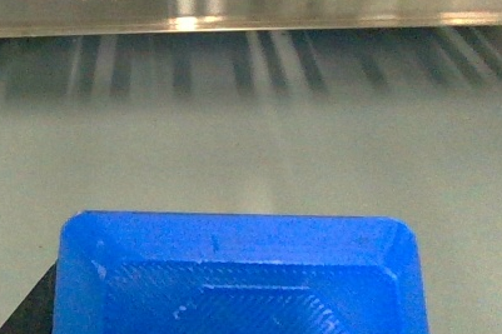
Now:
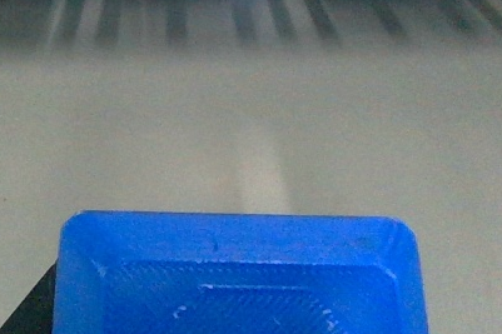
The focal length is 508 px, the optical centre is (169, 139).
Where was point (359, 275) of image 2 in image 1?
on the gripper
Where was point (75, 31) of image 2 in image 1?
[92, 83]
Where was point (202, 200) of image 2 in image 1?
hidden
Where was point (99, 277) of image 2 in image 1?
on the gripper
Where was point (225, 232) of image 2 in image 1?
on the gripper
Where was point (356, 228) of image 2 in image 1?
on the gripper
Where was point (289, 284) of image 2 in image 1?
on the gripper
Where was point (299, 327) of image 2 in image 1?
on the gripper
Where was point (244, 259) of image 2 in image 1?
on the gripper
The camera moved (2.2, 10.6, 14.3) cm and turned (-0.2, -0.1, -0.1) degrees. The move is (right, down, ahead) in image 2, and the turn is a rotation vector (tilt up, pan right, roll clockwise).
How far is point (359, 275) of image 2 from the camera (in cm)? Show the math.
Same point in image 1: it moves with the camera, so can't triangulate
Depth by eye ≈ 6.2 cm
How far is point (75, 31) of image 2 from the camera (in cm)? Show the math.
Same point in image 1: (92, 83)
Lens distortion: small
Corrected for the turn = (92, 83) rotated by (0.2, 0.1, 0.1) degrees = (93, 81)
Parallax in y = 81 − 31 = 50 px
Pixels from centre = 81 − 139 = -58 px
Depth = (focal length × move down − pixels from centre × move ahead) ÷ parallax = (508 × 10.6 − (-58) × 14.3) ÷ 50 = (5384.8 − (-829.4)) ÷ 50 = 6214.2 ÷ 50 = 124.3 cm
